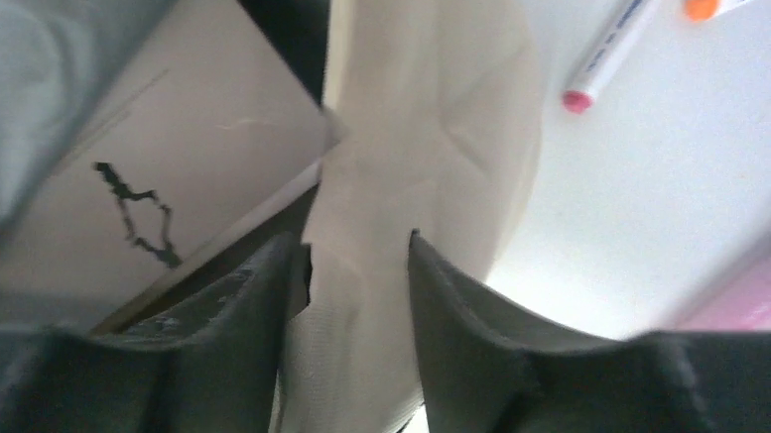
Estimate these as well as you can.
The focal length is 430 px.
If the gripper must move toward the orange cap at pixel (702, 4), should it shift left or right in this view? Right.
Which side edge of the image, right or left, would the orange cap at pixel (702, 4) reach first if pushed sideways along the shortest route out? Right.
